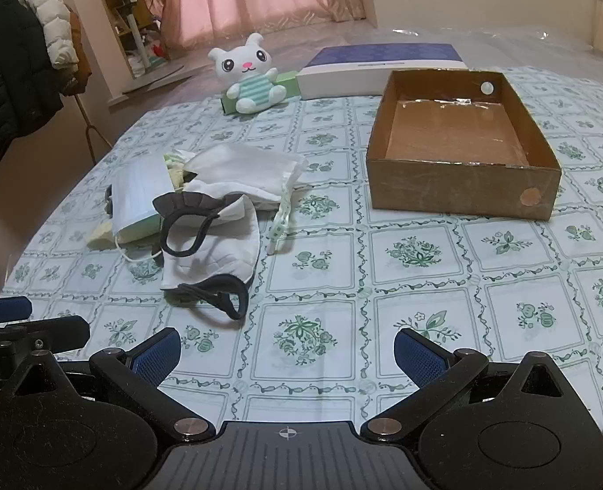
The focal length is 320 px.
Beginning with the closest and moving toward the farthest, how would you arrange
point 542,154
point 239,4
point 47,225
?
point 542,154
point 47,225
point 239,4

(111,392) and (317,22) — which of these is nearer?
(111,392)

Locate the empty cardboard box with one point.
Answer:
[460,154]

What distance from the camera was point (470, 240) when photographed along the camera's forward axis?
0.987 feet

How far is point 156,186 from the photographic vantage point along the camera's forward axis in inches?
15.57

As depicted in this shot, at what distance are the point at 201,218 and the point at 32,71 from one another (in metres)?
1.021

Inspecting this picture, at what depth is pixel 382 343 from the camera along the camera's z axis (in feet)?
0.812

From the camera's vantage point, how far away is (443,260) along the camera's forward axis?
29.0cm

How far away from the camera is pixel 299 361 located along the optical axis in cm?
25.3

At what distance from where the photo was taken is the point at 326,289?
29.8 centimetres

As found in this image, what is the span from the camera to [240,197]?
34.4cm

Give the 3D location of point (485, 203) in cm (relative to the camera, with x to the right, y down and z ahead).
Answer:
(19.4, -4.4, 30.9)

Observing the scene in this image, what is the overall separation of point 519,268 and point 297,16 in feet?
7.129

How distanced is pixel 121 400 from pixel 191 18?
2490mm

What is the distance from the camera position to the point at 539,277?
246 mm

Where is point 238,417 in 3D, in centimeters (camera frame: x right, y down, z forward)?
(-4.8, 13.3, 22.8)

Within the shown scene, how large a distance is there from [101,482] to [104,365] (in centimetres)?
4.5

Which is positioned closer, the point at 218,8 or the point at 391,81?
the point at 391,81
